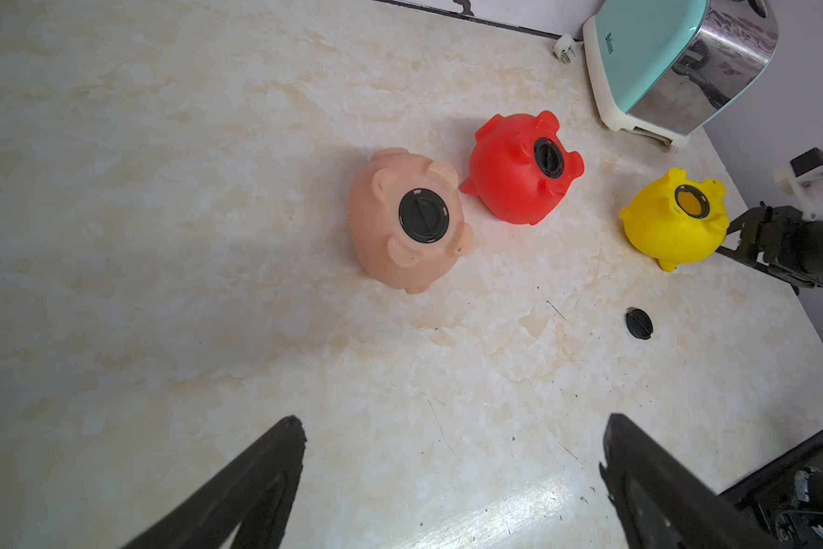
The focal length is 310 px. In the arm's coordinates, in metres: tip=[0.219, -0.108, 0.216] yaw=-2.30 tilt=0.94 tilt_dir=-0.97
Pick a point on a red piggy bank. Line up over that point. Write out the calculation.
Red piggy bank: pixel (523, 169)
Spot straight below the gripper: (380, 420)
Offset right in the picture ~ 0.113 m
Offset up in the picture ~ 0.213 m
Picture right, in the arm's axes = (cos(yaw), sin(yaw)) = (cos(-2.30), sin(-2.30)) = (-0.666, -0.746)
Picture up, in the arm's axes = (-sin(yaw), cos(yaw)) = (0.746, -0.666)
Move = offset right * picture right + offset up * picture up = 0.113 * (-0.666, -0.746) + 0.213 * (0.746, -0.666) = (0.084, -0.226) m
Goal = tip + move = (0.219, -0.108) + (0.084, -0.226) = (0.303, -0.334) m
Length of the move = sqrt(0.084**2 + (-0.226)**2) = 0.241 m
Lined up already (within 0.02 m)? 0.241 >= 0.02, so no
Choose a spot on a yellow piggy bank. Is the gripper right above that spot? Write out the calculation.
Yellow piggy bank: pixel (675, 219)
Spot straight below the gripper: (380, 420)
Offset right in the picture ~ 0.321 m
Offset up in the picture ~ 0.199 m
Picture right, in the arm's axes = (cos(yaw), sin(yaw)) = (cos(-2.30), sin(-2.30)) = (-0.666, -0.746)
Picture up, in the arm's axes = (-sin(yaw), cos(yaw)) = (0.746, -0.666)
Move = offset right * picture right + offset up * picture up = 0.321 * (-0.666, -0.746) + 0.199 * (0.746, -0.666) = (-0.065, -0.372) m
Goal = tip + move = (0.219, -0.108) + (-0.065, -0.372) = (0.154, -0.480) m
Length of the move = sqrt((-0.065)**2 + (-0.372)**2) = 0.378 m
Lined up (within 0.02 m)? 0.378 >= 0.02, so no
